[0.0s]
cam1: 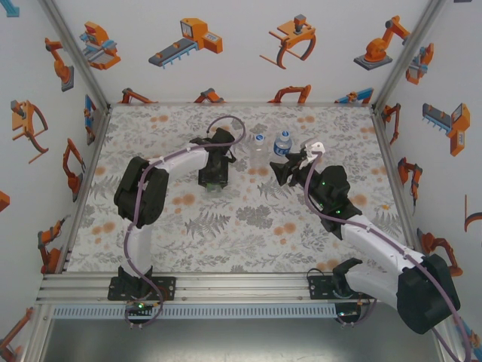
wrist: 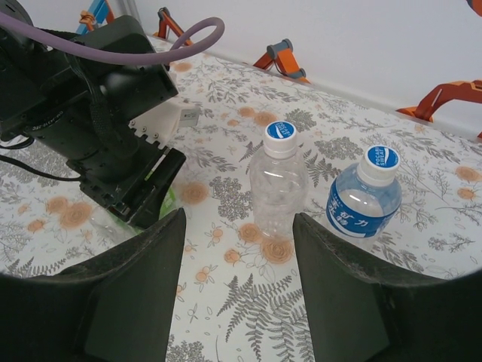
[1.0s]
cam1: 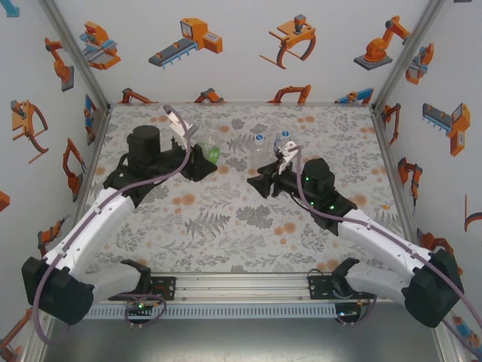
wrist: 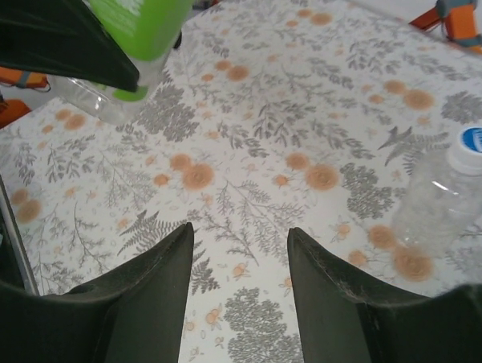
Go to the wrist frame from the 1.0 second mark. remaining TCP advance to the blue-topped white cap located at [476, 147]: 3.4 in.
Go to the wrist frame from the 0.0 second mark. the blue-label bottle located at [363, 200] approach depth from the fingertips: 3.0 in.
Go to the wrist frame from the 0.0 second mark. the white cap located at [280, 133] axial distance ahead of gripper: 4.8 in.
